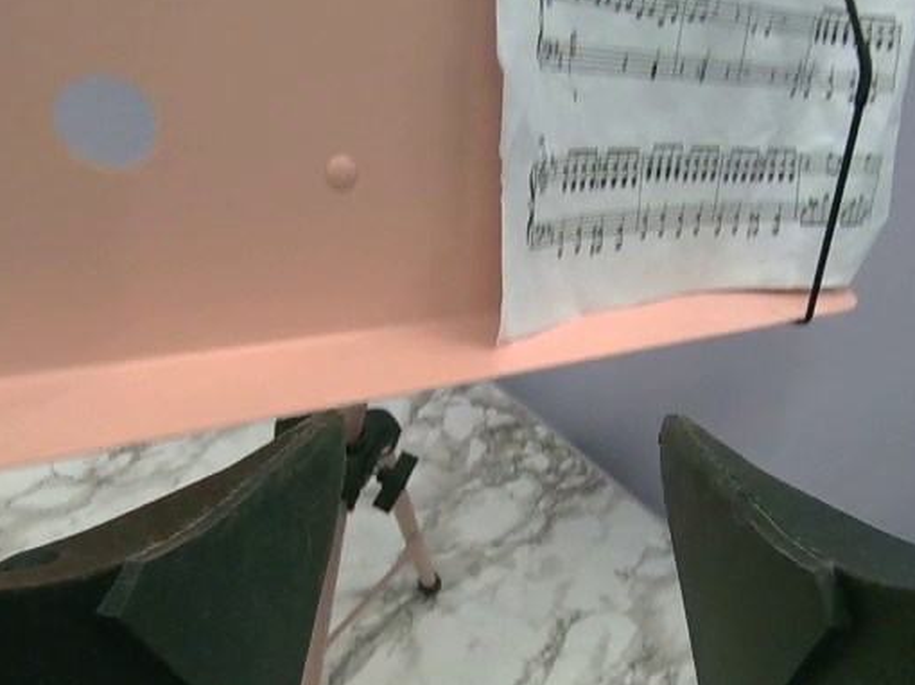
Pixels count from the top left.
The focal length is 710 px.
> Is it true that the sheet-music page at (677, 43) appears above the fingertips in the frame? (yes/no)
Yes.
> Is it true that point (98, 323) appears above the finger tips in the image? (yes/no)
Yes.
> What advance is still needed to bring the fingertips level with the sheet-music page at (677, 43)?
Roughly 14.5cm.
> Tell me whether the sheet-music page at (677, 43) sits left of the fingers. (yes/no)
No.
